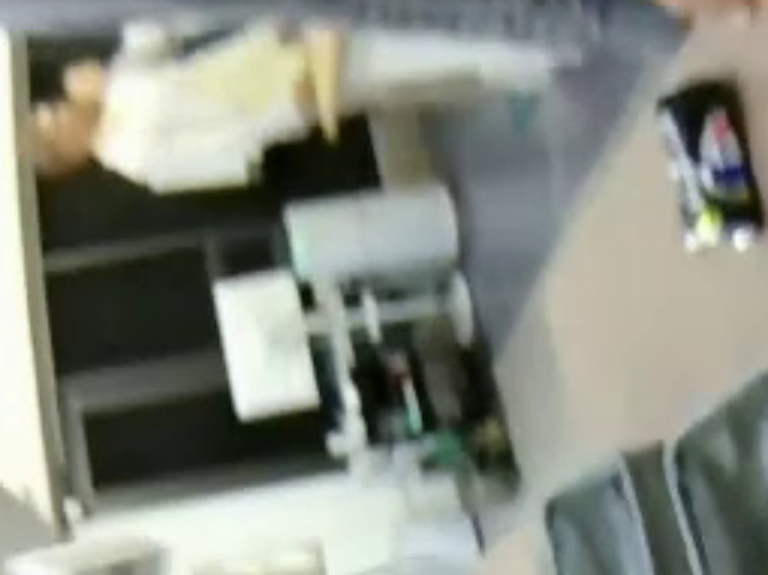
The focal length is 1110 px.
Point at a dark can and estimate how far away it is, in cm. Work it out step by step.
Location: (703, 121)
Edge pixels: (692, 83), (728, 244)
Apparent size = √((728 − 692)² + (244 − 83)²) = 165 px
Real size ≈ 11.2 cm
Distance = focal length × real size ÷ apparent size = 1110 × 11.2 ÷ 165 = 75.3 cm
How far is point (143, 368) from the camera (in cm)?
620.6
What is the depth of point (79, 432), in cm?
608.8
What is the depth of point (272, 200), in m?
6.448
